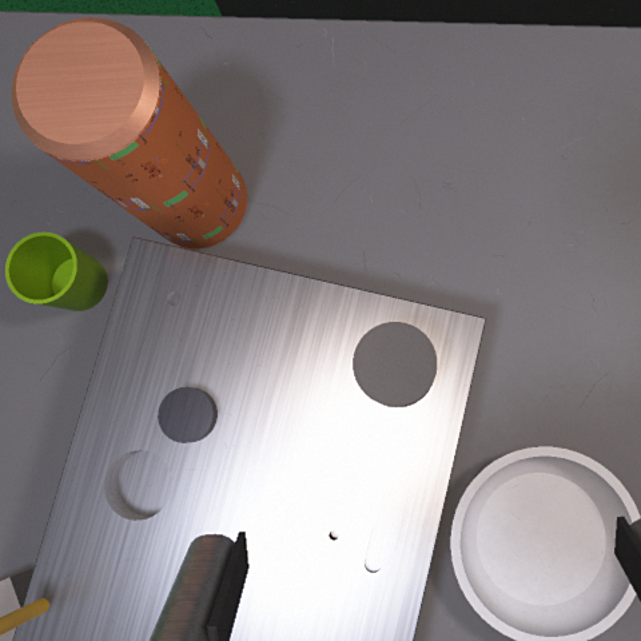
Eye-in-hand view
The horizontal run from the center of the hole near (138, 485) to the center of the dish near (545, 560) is 181 mm.
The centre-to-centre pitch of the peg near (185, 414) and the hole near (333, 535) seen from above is 80 mm.
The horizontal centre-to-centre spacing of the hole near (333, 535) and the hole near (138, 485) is 86 mm.
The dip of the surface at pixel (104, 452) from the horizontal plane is 0°.
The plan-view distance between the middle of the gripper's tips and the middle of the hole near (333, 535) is 43 mm.
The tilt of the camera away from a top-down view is 12°.
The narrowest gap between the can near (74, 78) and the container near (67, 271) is 32 mm.
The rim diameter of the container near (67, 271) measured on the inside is 31 mm.
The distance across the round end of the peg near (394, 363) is 33 mm.
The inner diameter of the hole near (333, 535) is 4 mm.
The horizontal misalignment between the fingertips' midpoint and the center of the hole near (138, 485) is 122 mm.
